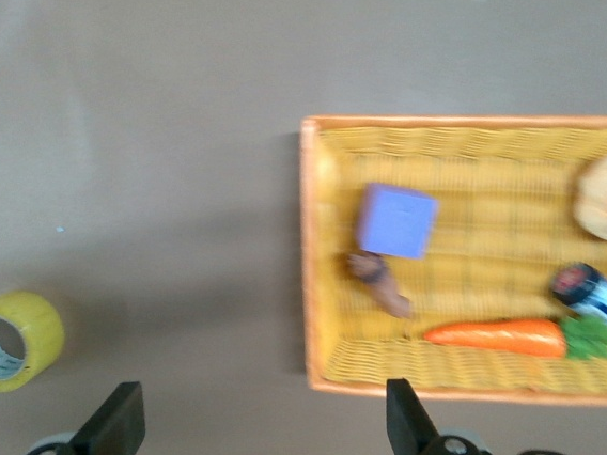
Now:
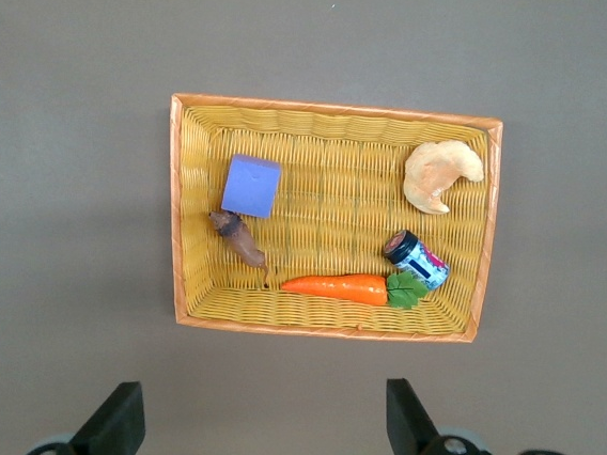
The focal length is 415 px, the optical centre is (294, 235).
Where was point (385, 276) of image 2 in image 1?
[555, 320]
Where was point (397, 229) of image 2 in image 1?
[566, 262]
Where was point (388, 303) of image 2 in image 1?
[566, 356]
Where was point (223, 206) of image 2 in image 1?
[365, 247]
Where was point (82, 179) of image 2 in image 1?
[189, 221]
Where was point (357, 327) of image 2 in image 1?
[529, 386]
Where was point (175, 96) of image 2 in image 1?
[309, 119]
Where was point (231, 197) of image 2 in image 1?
[376, 235]
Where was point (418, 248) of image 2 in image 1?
[604, 286]
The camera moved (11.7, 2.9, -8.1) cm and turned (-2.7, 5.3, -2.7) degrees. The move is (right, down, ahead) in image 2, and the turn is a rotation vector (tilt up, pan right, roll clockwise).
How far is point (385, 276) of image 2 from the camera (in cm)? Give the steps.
Same point in image 1: (555, 320)
Lens distortion: small
Without the rotation = (555, 320) rotated by (2.7, -5.3, 2.7) degrees = (499, 307)
Shift in x = 499 - 385 = 114 px
Pixels from centre = 499 - 294 = 205 px
Depth = (focal length × move right - pixels from centre × move ahead) / shift = (415 × 11.7 - 205 × (-8.1)) / 114 = (4855.5 - (-1660.5)) / 114 = 6516 / 114 = 57.2 cm
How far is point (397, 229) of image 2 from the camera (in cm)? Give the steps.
Same point in image 1: (566, 262)
Lens distortion: small
Without the rotation = (566, 262) rotated by (2.7, -5.3, 2.7) degrees = (513, 253)
Shift in x = 513 - 397 = 116 px
Pixels from centre = 513 - 294 = 219 px
Depth = (focal length × move right - pixels from centre × move ahead) / shift = (415 × 11.7 - 219 × (-8.1)) / 116 = (4855.5 - (-1773.9)) / 116 = 6629.4 / 116 = 57.1 cm
